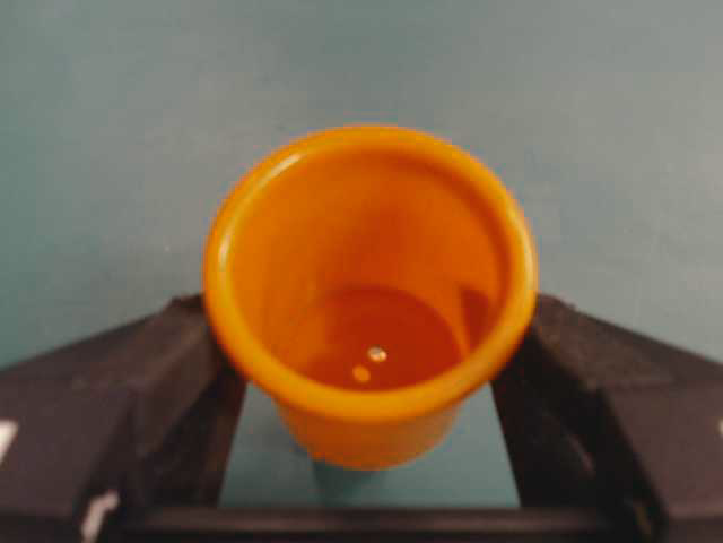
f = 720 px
camera-to-spot at pixel (x=258, y=490) distance: 7.9 in
the cup located at (x=368, y=287) depth estimate: 6.3 in
estimated depth of the spot at pixel (x=343, y=171): 5.3 in
farther from camera (the spot at pixel (x=360, y=487) vs the spot at pixel (x=185, y=27)): the spot at pixel (x=185, y=27)
